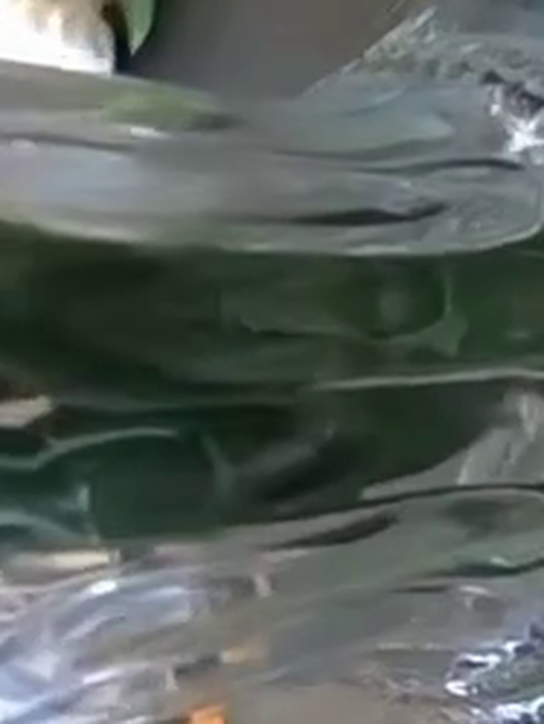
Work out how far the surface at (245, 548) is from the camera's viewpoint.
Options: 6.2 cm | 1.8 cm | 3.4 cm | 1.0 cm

6.2 cm

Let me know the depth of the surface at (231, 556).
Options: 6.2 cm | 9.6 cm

6.2 cm

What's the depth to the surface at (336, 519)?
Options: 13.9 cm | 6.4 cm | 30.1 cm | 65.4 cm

6.4 cm

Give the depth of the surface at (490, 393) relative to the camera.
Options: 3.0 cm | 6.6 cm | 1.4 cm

6.6 cm

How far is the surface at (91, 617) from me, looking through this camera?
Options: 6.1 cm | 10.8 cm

6.1 cm

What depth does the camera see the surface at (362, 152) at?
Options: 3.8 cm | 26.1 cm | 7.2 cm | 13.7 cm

7.2 cm

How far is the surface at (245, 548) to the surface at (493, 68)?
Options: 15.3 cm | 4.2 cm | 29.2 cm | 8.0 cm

4.2 cm

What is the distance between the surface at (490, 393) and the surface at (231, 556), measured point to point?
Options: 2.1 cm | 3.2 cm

2.1 cm

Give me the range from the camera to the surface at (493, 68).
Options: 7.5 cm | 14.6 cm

7.5 cm

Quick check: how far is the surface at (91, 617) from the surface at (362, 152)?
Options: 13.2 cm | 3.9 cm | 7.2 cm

3.9 cm

